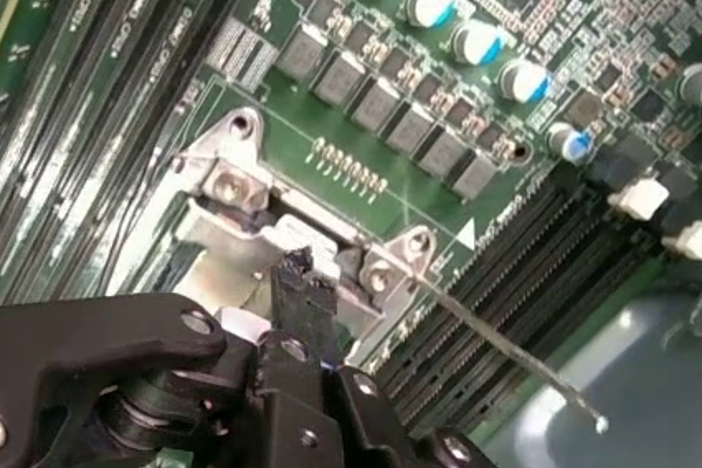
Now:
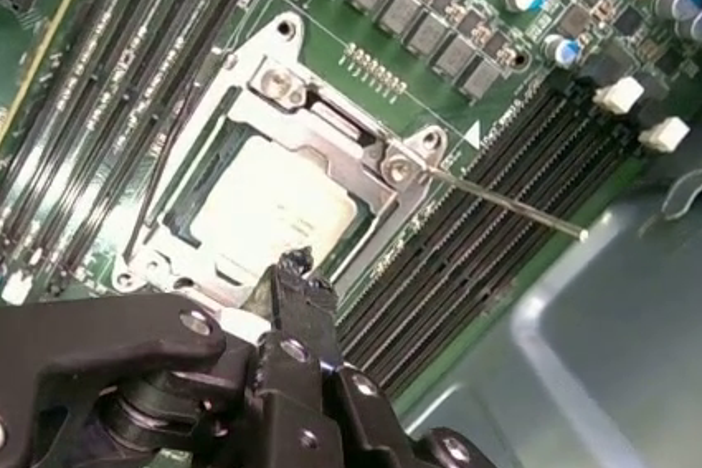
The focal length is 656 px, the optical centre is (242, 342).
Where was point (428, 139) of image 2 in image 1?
[415, 240]
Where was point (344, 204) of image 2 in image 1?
hidden
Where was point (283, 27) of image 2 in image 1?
[238, 122]
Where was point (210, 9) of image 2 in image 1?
[150, 104]
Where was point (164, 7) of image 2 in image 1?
[96, 103]
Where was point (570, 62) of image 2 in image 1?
[579, 157]
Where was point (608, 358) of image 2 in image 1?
out of view
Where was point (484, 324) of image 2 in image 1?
[485, 434]
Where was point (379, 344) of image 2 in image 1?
hidden
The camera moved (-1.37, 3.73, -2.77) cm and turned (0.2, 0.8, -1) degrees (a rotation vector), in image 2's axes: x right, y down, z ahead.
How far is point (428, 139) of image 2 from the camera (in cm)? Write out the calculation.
Match in image 1: (415, 240)
Lens distortion: small
Corrected for the turn = (415, 240) rotated by (-0.2, -0.8, 1) degrees = (407, 246)
Disparity in y = 246 - 139 = 107 px
Pixels from centre = 246 - 342 = -96 px
Depth = (focal length · move down - pixels from centre · move ahead) / disparity = (656 · 3.73 - (-96) · (-2.77)) / 107 = (2446.88 - 265.92) / 107 = 2180.96 / 107 = 20.4 cm
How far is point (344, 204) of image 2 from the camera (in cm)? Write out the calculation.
Match in image 1: hidden, so can't triangulate
Depth by eye ≈ 20.5 cm
